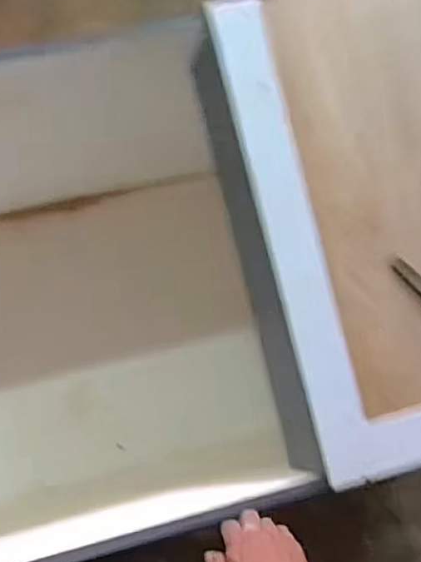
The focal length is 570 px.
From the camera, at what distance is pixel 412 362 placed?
83.8 centimetres

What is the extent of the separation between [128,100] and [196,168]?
0.135 m

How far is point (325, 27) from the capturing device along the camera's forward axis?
918mm

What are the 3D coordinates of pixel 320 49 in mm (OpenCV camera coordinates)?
(136, -300, 905)

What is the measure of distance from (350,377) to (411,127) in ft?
1.124

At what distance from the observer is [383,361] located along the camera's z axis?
0.844 m

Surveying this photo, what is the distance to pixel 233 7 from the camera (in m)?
0.842

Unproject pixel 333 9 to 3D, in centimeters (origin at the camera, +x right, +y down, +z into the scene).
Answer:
(15.4, -35.8, 93.2)

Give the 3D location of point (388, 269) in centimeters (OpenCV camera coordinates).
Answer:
(23.1, -0.1, 84.8)

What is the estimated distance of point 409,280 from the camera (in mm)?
847

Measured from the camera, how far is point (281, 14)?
90.8 cm

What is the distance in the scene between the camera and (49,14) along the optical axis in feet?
4.489

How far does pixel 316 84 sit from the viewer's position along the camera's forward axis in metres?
0.880

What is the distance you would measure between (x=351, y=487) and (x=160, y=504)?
28.7 centimetres

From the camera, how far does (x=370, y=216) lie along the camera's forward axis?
0.857 meters

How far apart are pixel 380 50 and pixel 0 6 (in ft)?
2.891
